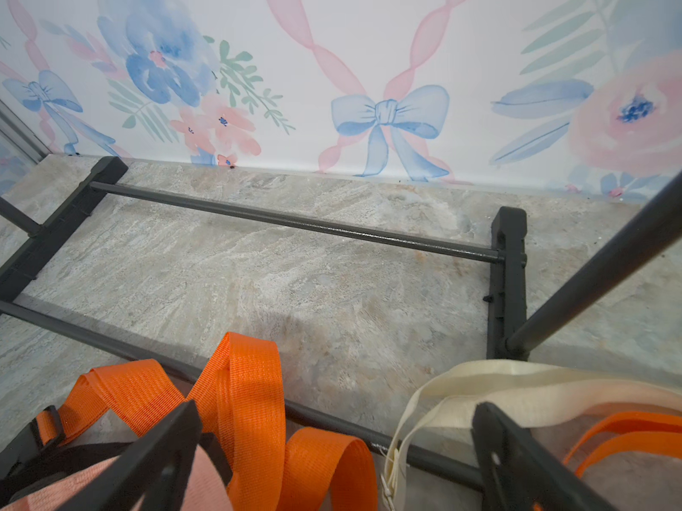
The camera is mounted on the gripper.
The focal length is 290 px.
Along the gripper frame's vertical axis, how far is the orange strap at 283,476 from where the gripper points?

11.1 centimeters down

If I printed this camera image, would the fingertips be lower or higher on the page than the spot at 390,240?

lower

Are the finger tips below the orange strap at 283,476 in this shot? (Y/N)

N

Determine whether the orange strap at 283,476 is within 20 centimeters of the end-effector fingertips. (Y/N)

Y

